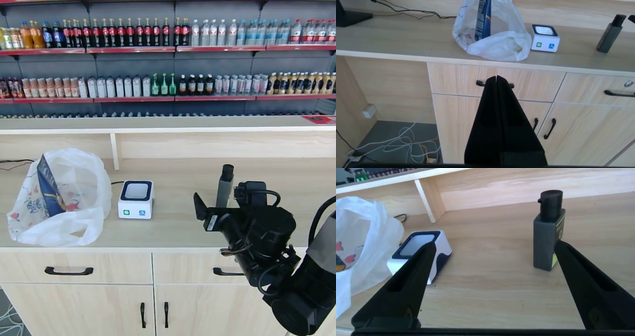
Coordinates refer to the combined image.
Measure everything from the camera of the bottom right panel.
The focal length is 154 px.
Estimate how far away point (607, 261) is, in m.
0.27
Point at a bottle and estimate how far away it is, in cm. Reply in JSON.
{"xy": [548, 231], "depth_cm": 23.1}
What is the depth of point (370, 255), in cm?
29.9
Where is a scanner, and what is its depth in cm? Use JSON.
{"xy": [420, 256], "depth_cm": 9.9}
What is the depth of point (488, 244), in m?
0.37
